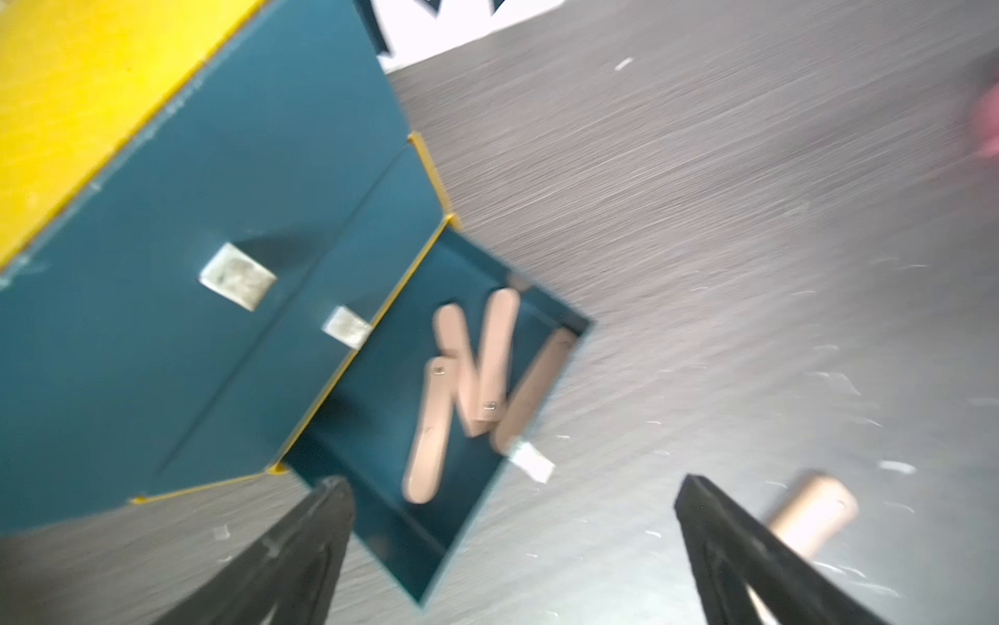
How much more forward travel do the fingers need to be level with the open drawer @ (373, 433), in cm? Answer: The remaining forward travel before the fingers are even with the open drawer @ (373, 433) is 14.2cm.
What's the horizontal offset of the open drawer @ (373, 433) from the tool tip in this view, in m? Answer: The lateral move that lines the hand up with the open drawer @ (373, 433) is 0.107m to the left.
